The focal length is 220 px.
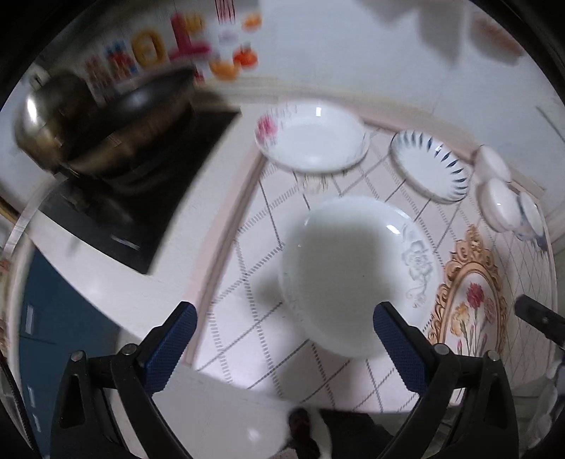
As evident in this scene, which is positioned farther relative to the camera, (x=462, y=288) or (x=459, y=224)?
(x=459, y=224)

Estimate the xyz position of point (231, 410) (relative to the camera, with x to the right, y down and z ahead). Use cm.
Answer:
(-25.0, 79.7, 76.0)

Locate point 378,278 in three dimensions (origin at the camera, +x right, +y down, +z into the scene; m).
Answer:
(0.130, 0.053, 0.276)

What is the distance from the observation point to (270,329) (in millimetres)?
255

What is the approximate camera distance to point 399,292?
26.7cm

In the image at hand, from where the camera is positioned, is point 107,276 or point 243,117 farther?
point 243,117

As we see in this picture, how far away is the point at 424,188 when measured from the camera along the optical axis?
33.3cm

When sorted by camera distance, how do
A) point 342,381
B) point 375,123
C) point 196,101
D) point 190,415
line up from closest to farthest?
1. point 342,381
2. point 375,123
3. point 196,101
4. point 190,415

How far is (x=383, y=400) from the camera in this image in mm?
207

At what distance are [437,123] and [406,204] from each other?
10.83 inches

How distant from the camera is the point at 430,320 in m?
0.247

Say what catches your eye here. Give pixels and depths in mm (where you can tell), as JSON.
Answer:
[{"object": "steel pot", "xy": [39, 113]}, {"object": "blue-striped plate", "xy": [429, 164], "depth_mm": 366}, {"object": "grey flower", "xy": [418, 262], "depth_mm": 279}, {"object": "checked mat", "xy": [254, 318], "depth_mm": 261}, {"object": "pink flower", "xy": [267, 127], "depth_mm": 380}, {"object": "black stove", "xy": [138, 212], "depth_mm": 328}]

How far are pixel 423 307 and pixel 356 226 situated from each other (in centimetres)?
15.8

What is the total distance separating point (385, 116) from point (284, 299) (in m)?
0.450

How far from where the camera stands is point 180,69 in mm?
305

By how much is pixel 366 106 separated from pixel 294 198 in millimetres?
301

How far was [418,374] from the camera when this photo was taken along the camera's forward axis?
0.198 feet

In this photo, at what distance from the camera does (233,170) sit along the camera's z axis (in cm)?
36.0
